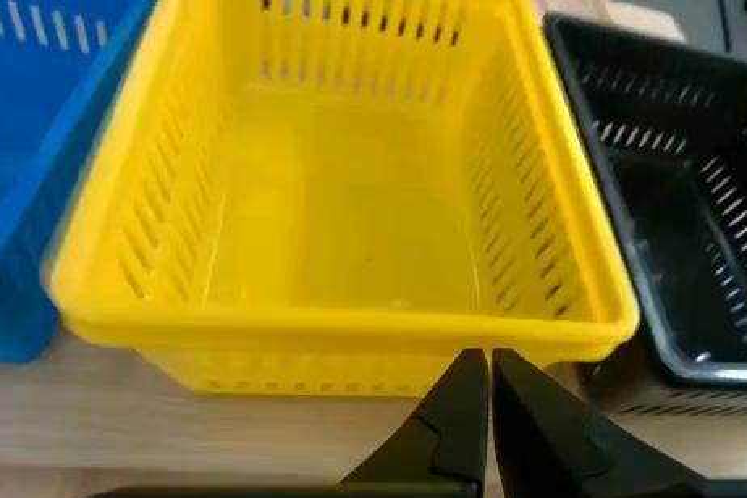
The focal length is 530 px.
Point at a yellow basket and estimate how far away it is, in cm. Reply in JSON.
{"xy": [340, 225], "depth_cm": 18.7}
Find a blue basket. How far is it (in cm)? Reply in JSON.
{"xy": [29, 54], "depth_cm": 19.5}
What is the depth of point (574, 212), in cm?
13.6
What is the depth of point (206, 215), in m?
0.167
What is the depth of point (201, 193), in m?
0.162
